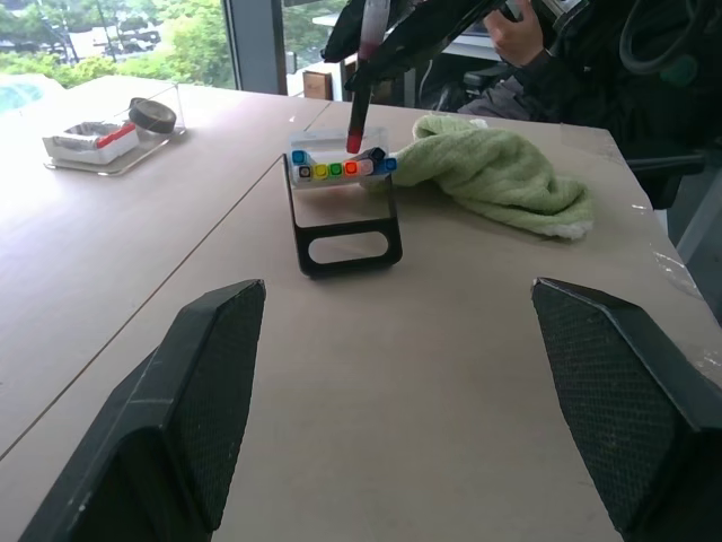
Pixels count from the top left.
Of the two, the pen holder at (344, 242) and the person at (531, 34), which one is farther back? The person
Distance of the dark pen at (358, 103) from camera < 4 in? Nope
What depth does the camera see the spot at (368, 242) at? 13.8 in
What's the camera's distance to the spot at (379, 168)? 12.0 in
